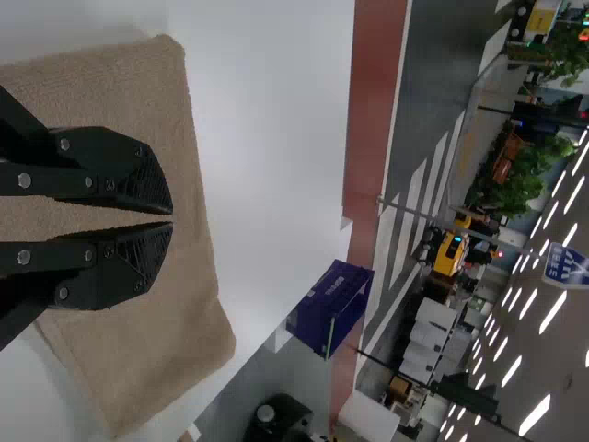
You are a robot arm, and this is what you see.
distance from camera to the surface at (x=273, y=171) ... 0.50m
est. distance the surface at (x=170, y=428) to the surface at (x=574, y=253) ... 3.52m
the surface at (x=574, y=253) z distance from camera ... 2.98m
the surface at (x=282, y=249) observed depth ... 0.60m
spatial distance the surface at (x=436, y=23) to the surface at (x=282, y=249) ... 3.60m
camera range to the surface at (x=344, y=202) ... 2.98m
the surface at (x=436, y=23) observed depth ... 3.36m
